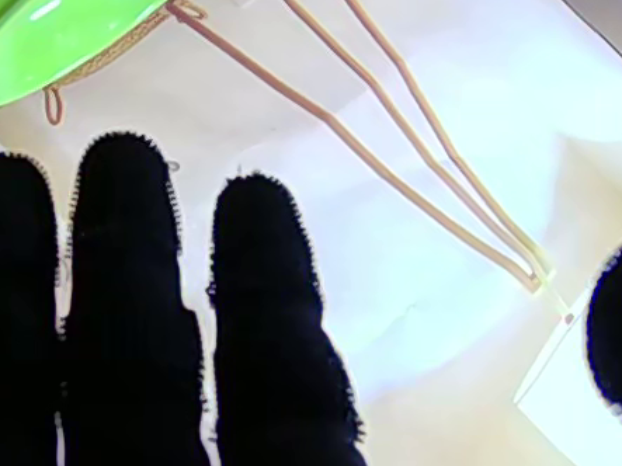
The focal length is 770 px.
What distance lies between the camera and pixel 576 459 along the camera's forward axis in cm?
83.4

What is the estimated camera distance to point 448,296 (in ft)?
2.720

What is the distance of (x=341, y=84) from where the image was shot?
2.757ft

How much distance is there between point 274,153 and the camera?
2.546 ft

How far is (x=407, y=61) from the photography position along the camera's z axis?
900 mm

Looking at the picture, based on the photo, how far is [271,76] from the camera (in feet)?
2.629

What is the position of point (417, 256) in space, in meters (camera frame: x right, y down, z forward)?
(0.099, 0.023, 0.828)

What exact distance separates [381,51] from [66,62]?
1.835 feet

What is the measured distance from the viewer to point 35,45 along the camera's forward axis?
13.46 inches

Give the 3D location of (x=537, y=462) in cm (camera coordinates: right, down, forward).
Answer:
(20.3, 21.8, 81.2)

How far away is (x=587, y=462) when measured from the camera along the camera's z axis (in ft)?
2.753

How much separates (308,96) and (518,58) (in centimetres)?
30.0

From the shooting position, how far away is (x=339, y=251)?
781mm

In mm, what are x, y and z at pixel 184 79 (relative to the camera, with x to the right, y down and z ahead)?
(-124, -151, 747)
